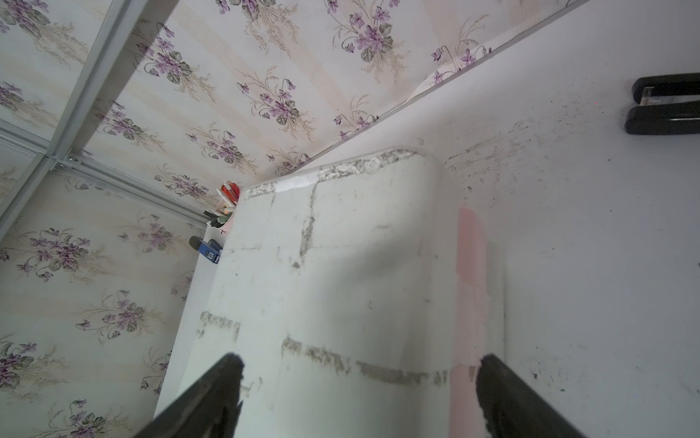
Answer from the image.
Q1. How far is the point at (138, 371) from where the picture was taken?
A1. 0.683 m.

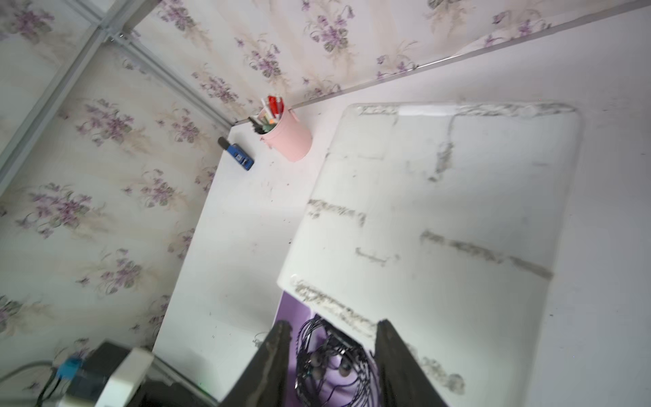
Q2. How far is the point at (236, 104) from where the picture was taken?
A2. 0.789 m.

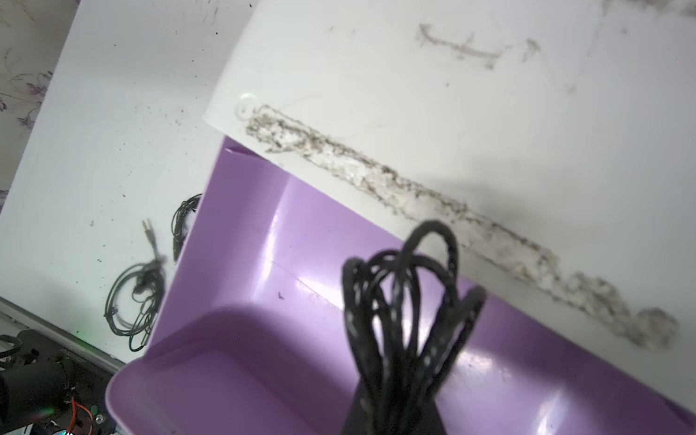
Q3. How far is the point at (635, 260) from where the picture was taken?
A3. 0.068 m.

